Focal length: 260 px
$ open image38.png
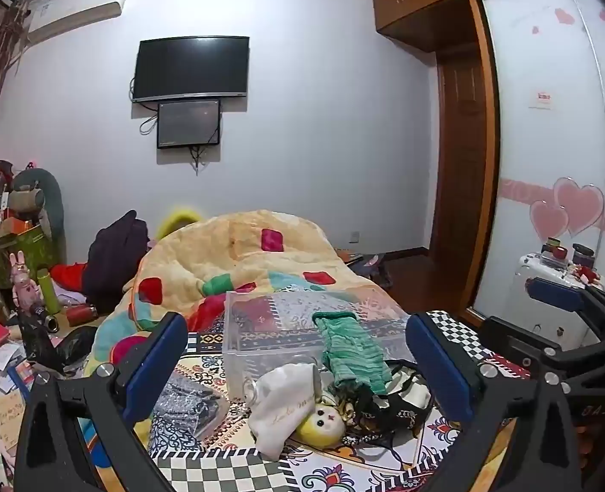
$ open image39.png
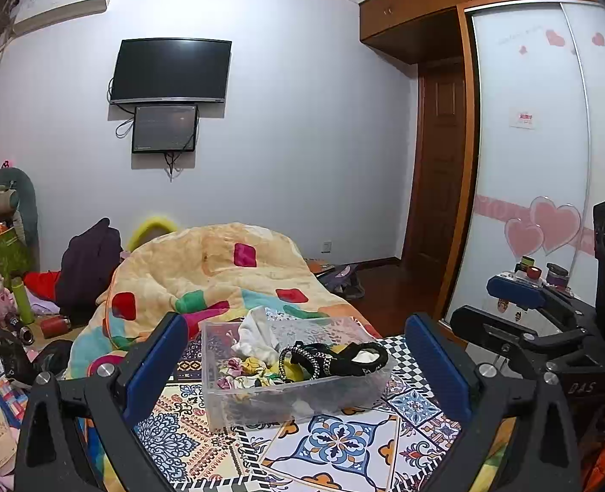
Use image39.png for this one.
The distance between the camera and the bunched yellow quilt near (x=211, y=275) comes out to 82.3 centimeters.
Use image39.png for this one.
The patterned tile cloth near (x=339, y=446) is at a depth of 25.1 centimeters.
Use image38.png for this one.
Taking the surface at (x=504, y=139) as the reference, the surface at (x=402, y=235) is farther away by 136.2 centimeters.
